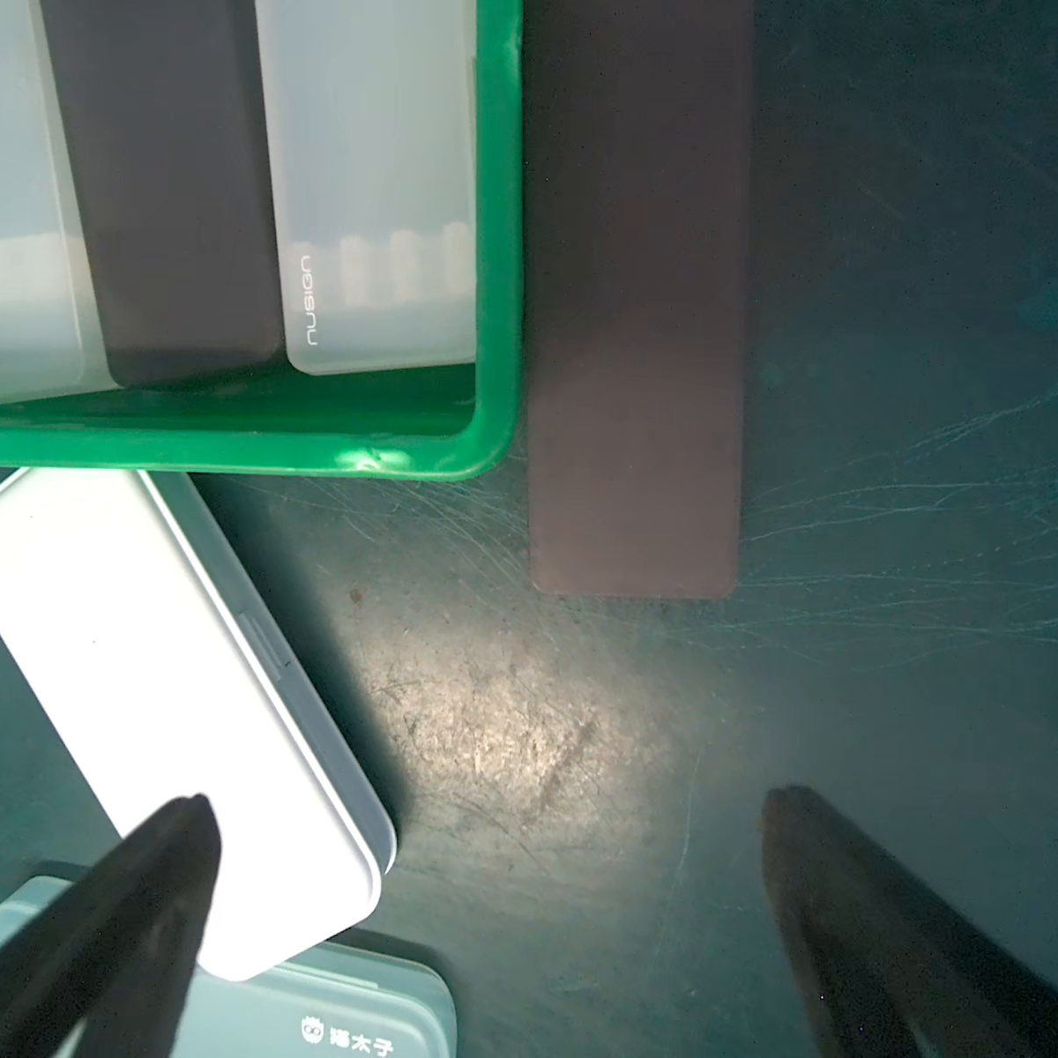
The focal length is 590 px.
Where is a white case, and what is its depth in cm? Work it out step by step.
Pixel: (100, 563)
Endpoints: (76, 763), (284, 640)
Size in pixels = √((284 - 76)² + (763 - 640)²) = 242 px
Real size ≈ 9.3 cm
Distance = focal length × real size / size in pixels = 590 × 9.3 / 242 = 22.7 cm
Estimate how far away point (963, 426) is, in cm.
19.4
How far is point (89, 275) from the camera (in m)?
0.207
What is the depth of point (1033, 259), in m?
0.185
